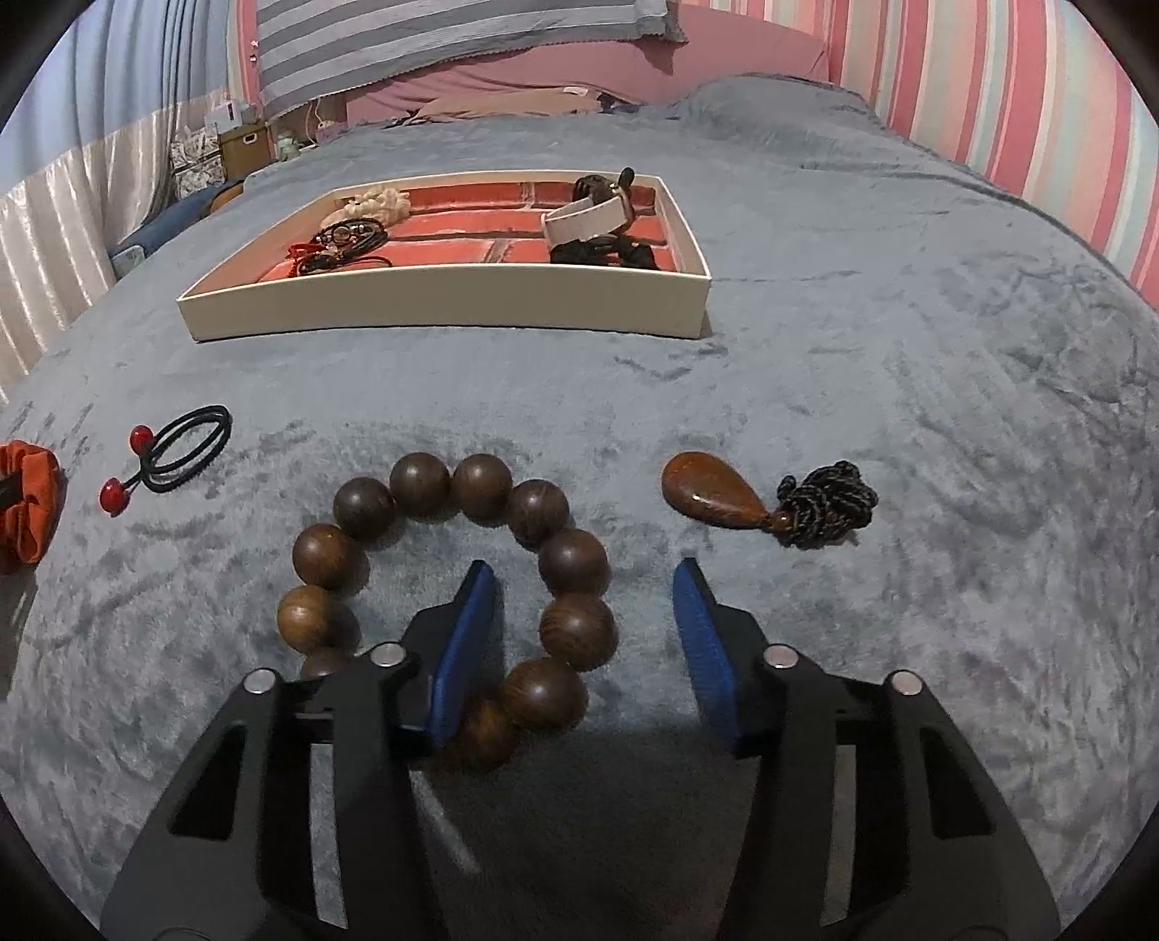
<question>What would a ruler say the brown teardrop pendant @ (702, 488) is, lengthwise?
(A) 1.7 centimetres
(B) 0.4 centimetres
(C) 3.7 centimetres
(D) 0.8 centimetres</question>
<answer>(C) 3.7 centimetres</answer>
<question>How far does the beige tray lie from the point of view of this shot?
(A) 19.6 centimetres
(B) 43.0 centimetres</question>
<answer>(A) 19.6 centimetres</answer>
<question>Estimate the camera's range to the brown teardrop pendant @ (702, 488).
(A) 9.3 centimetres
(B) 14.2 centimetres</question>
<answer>(B) 14.2 centimetres</answer>
